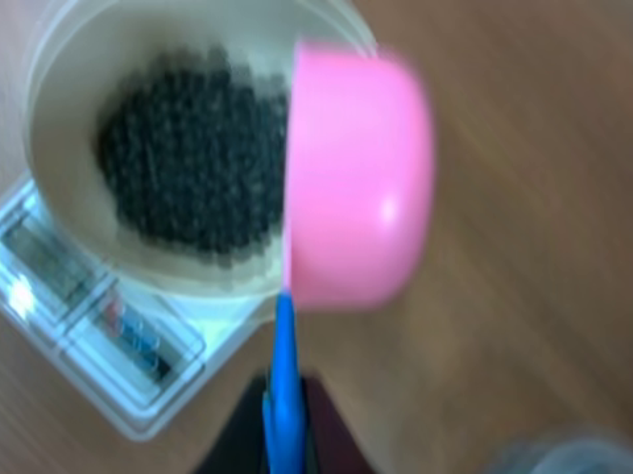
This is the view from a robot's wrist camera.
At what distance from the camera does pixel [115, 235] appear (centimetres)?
21.0 cm

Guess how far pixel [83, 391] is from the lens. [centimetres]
25.7 cm

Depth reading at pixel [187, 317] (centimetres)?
25.4 cm

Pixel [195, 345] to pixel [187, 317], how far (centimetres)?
1.7 cm

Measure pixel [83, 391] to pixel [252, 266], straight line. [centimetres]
13.8 cm

